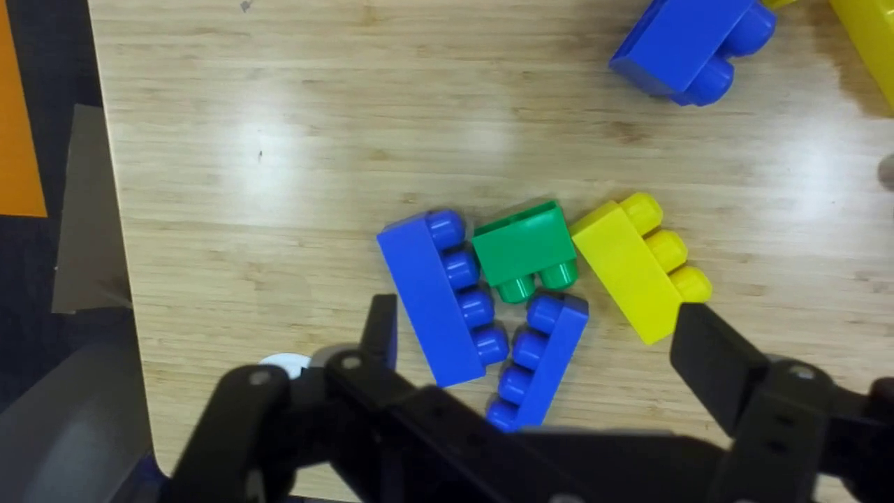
Tapping the long blue bar at (433, 300) on its right side as the camera sees it: will that move the long blue bar at (433, 300) away from the yellow brick at (632, 272)? Answer: yes
With a barrier placed midway between the yellow brick at (632, 272) and the long blue bar at (433, 300), which side of it in the image, left or right, would the arm reach to grab the long blue bar at (433, 300)? Answer: left
